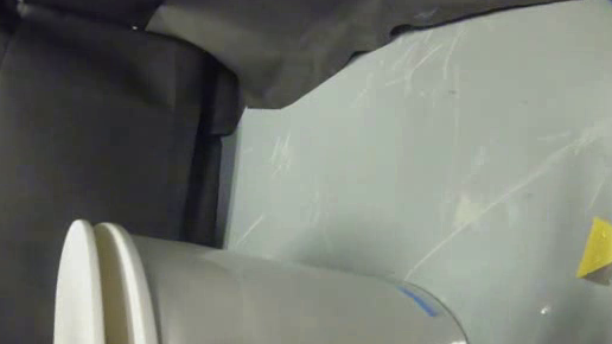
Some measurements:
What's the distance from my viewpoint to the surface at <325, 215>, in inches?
I'd estimate 18.5 in.
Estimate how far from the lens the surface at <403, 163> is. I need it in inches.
Approximately 15.3 in.
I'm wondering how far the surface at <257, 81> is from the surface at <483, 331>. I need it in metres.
Around 0.526 m.
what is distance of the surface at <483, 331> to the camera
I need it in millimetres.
It's 266 mm away.
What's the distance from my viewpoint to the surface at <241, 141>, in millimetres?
I'd say 689 mm.
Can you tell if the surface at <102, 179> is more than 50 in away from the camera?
nope
